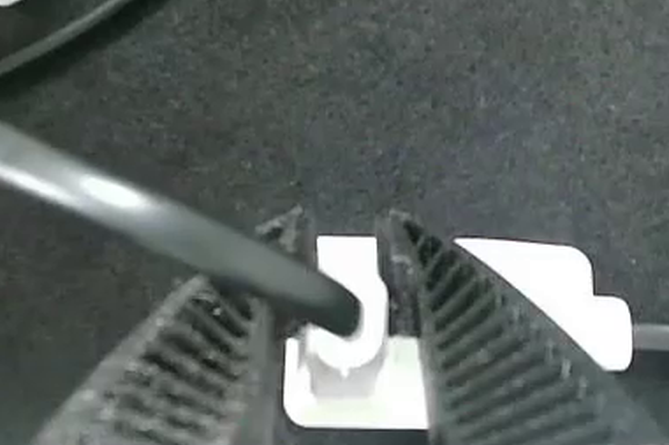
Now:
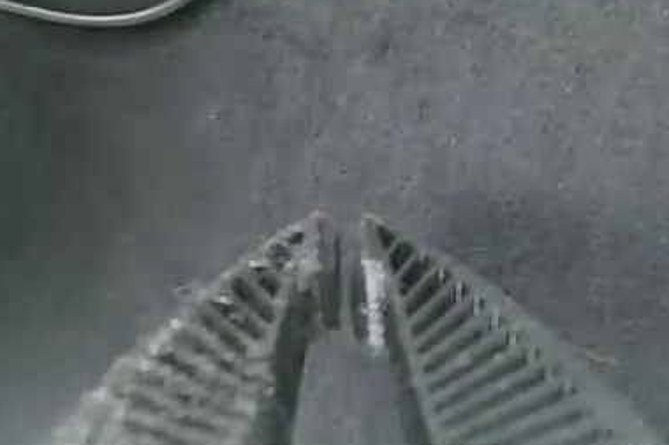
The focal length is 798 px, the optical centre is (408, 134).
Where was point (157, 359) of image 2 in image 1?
on the gripper
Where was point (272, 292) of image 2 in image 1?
on the gripper
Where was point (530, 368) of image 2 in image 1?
on the gripper
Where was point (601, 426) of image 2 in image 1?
on the gripper
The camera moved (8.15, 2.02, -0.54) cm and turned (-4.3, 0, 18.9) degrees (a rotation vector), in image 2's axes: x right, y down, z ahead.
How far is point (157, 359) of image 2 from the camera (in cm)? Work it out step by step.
In image 1: it moves with the camera, so can't triangulate
Depth ≈ 9.3 cm
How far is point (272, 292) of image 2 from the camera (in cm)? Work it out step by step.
In image 1: it moves with the camera, so can't triangulate
Depth ≈ 11.0 cm
